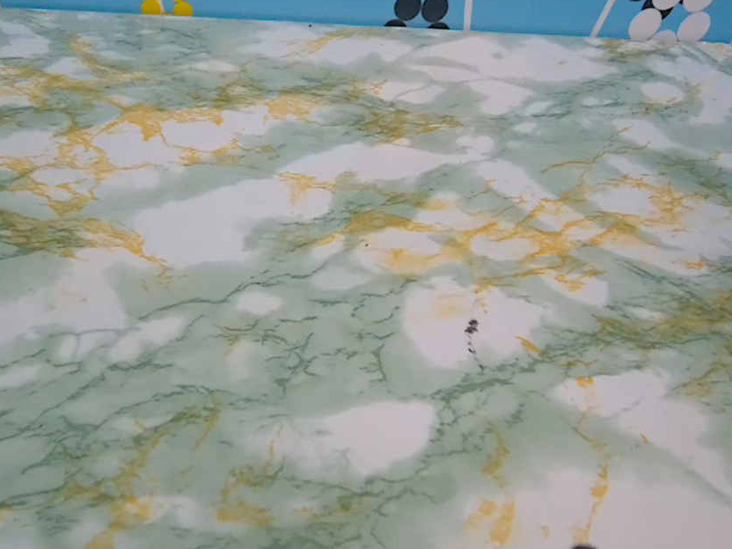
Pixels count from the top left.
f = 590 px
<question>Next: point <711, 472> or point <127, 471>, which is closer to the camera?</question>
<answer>point <127, 471></answer>
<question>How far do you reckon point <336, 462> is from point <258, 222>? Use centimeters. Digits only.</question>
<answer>11.0</answer>
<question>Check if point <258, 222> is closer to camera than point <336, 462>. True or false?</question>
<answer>false</answer>
